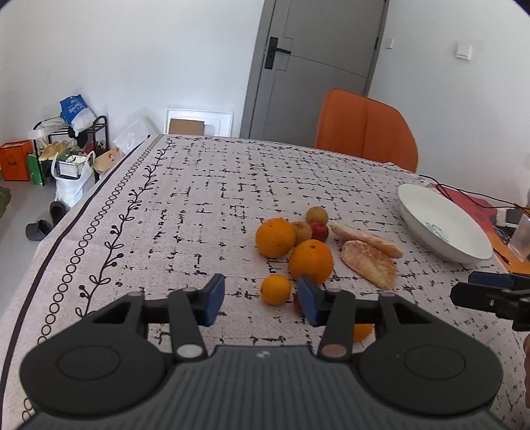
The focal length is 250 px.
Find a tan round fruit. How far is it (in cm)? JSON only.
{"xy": [317, 214], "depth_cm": 28.3}
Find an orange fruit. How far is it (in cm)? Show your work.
Pixel: (311, 259)
Endpoints: (289, 257), (333, 264)
Apparent size = √((333 − 289)² + (264 − 257)²) = 45 px
True size ≈ 3.9 cm
Distance from the camera = focal length × true size ÷ apparent size = 250 × 3.9 ÷ 45 = 21.7 cm
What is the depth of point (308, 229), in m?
0.255
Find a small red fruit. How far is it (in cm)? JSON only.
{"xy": [321, 230], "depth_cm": 26.5}
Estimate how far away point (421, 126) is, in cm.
109.1
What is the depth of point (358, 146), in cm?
83.7
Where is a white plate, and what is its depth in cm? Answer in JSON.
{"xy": [444, 227], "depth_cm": 35.9}
